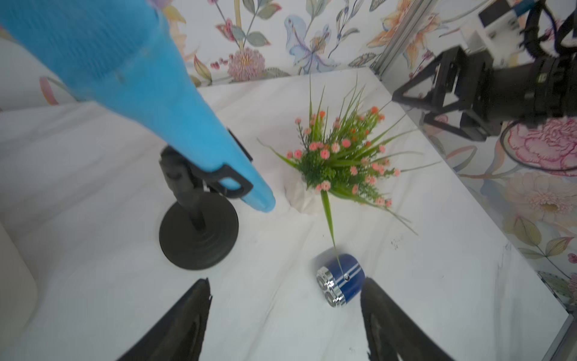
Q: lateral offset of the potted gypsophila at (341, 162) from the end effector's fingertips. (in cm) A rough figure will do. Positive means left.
-7
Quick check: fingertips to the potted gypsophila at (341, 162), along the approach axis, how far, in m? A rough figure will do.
0.16
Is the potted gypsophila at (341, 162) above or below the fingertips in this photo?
above
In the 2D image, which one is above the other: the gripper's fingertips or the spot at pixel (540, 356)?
the gripper's fingertips
